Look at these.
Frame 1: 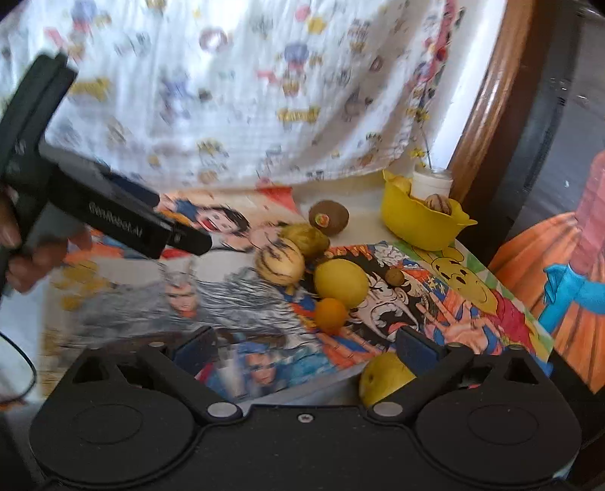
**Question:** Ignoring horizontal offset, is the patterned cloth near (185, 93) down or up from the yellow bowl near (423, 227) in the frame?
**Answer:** up

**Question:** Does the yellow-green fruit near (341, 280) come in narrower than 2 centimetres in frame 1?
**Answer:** no

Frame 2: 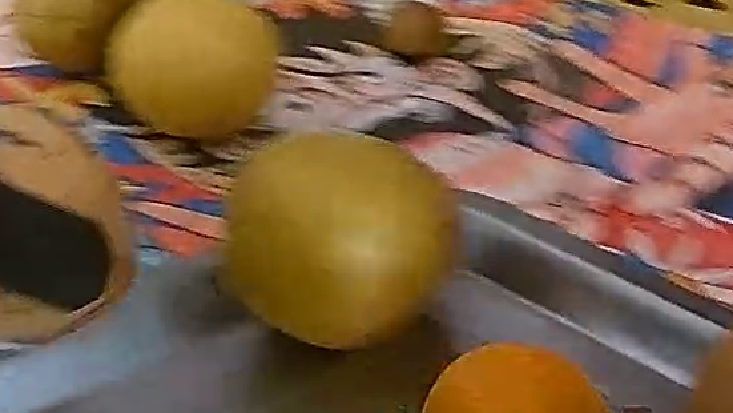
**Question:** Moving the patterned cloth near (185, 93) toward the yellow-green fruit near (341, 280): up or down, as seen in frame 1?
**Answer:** down

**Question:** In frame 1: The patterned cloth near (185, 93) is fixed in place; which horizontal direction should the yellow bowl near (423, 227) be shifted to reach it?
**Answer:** left

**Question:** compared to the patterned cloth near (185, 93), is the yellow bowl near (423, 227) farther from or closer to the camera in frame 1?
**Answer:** farther

